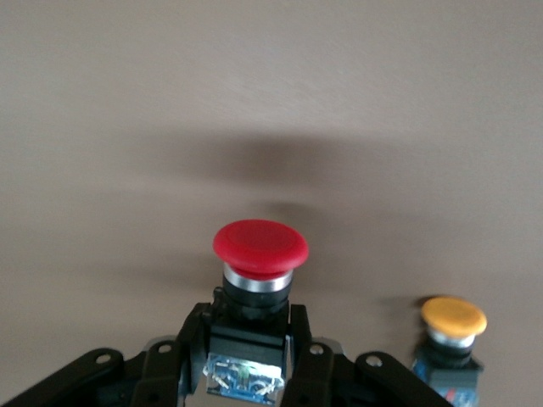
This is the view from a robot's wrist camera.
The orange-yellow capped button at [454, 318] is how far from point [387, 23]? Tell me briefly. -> About 20 cm.
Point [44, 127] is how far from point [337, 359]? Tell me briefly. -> About 23 cm.
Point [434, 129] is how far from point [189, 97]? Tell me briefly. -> About 16 cm.
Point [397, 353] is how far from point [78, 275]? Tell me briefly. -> About 25 cm.
